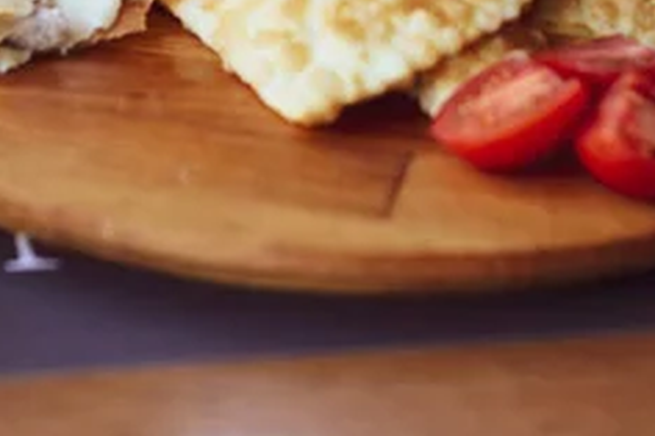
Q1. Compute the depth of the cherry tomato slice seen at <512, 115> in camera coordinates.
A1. 645 millimetres

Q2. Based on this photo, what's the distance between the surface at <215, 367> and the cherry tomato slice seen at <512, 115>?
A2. 101 millimetres

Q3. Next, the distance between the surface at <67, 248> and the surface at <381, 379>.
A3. 87 millimetres

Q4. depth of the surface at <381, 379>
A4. 602 millimetres

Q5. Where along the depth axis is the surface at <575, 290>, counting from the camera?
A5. 633 millimetres

